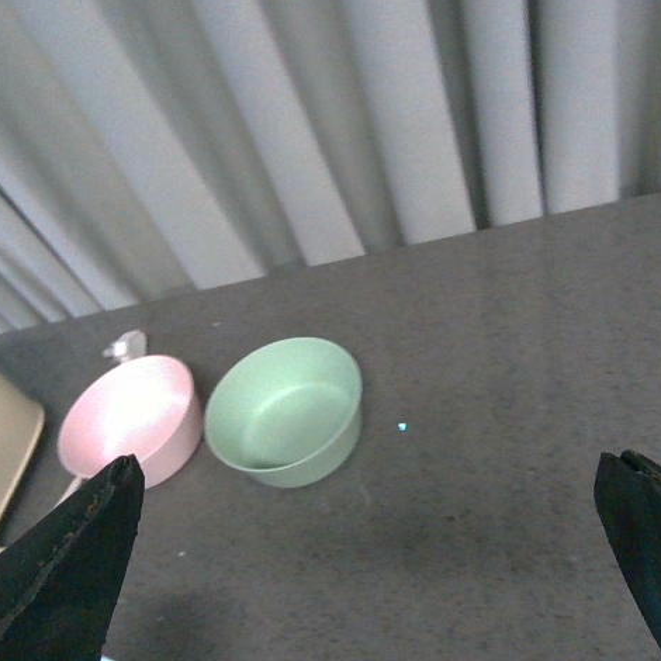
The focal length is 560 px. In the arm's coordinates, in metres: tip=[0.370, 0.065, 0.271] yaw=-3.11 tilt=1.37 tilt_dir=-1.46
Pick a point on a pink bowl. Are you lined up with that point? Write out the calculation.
Pink bowl: at (139, 411)
Spot straight below the gripper: below the picture
Error right in the picture ≈ -0.246 m
Error up in the picture ≈ 0.261 m
Picture right, in the arm's axes = (cos(yaw), sin(yaw)) = (cos(-3.11), sin(-3.11)) = (-1.000, -0.032)
Picture up, in the arm's axes = (-sin(yaw), cos(yaw)) = (0.032, -1.000)
Move = error right × picture right + error up × picture up = -0.246 × (-1.000, -0.032) + 0.261 × (0.032, -1.000) = (0.254, -0.253) m
New position = tip + move = (0.370, 0.065) + (0.254, -0.253) = (0.624, -0.188) m
Distance to move = √(0.254² + (-0.253)²) = 0.359 m
Lined up (within 0.02 m)? 0.359 ≥ 0.02, so no
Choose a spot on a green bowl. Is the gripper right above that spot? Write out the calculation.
Green bowl: at (283, 412)
Spot straight below the gripper: below the picture
Error right in the picture ≈ -0.116 m
Error up in the picture ≈ 0.234 m
Picture right, in the arm's axes = (cos(yaw), sin(yaw)) = (cos(-3.11), sin(-3.11)) = (-1.000, -0.032)
Picture up, in the arm's axes = (-sin(yaw), cos(yaw)) = (0.032, -1.000)
Move = error right × picture right + error up × picture up = -0.116 × (-1.000, -0.032) + 0.234 × (0.032, -1.000) = (0.123, -0.230) m
New position = tip + move = (0.370, 0.065) + (0.123, -0.230) = (0.493, -0.165) m
Distance to move = √(0.123² + (-0.230)²) = 0.261 m
Lined up (within 0.02 m)? 0.261 ≥ 0.02, so no
